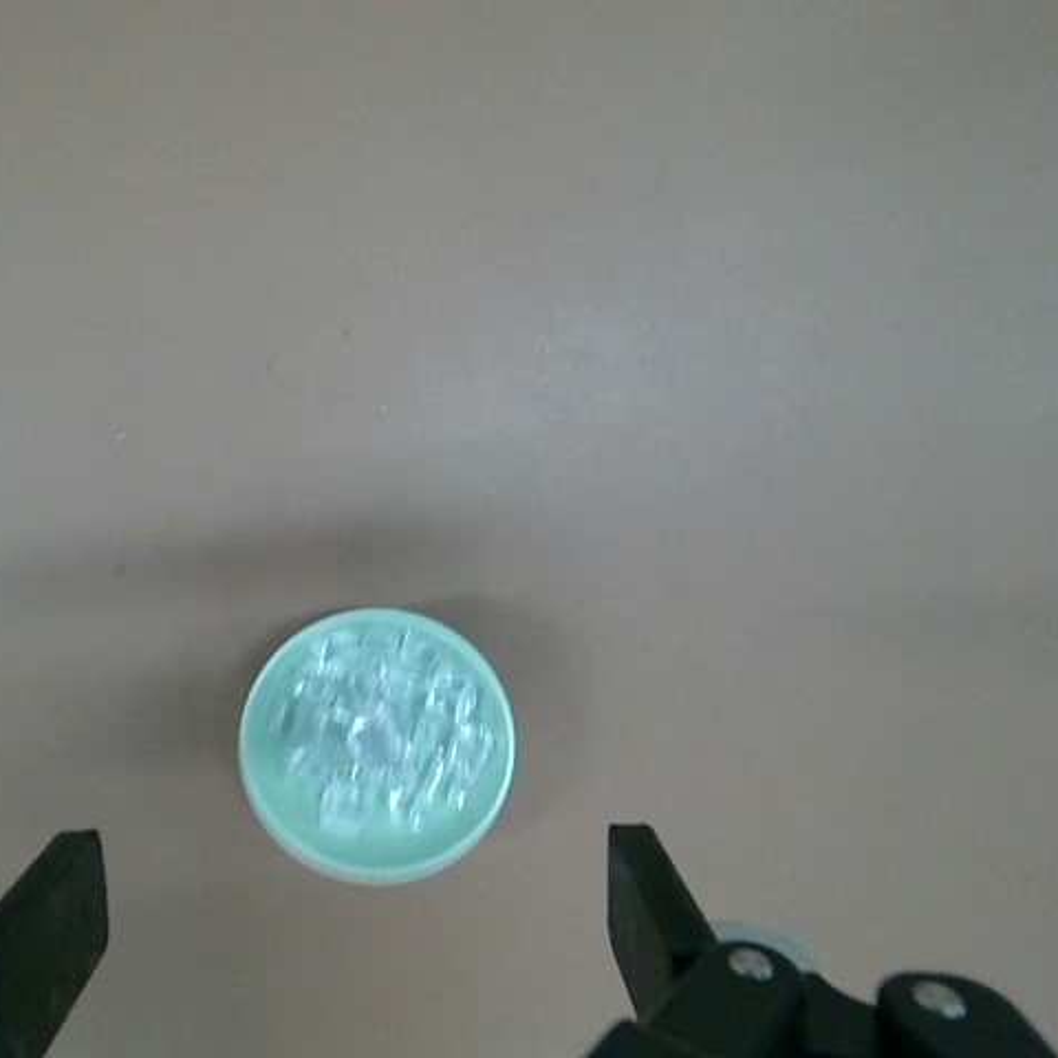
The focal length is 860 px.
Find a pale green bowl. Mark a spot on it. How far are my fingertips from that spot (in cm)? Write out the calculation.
Where the fingertips would meet: at (356, 843), depth ≈ 16.4 cm
Pale green bowl: at (386, 854), depth ≈ 43.9 cm
Ahead = object depth − fingertip depth = 43.9 − 16.4 = 27.5 cm
Right of the fingertips ≈ -0.3 cm
Down from the fingertips ≈ 10.6 cm
Straight-line distance = √(ahead² + right² + down²) = √(27.5² + (-0.3)² + 10.6²) = 29.5 cm
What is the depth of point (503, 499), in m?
0.457
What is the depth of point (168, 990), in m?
0.486
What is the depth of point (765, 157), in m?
0.439
